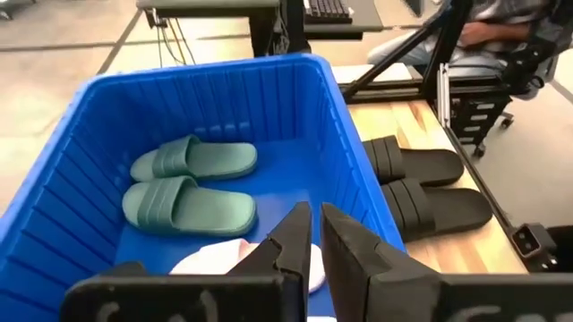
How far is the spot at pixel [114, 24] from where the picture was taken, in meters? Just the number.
2.764
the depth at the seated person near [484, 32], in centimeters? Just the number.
113.1
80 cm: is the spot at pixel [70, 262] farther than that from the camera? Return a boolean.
False
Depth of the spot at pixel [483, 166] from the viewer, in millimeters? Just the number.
1646
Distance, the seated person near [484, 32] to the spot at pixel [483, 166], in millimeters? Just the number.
816
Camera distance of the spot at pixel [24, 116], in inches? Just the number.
76.3
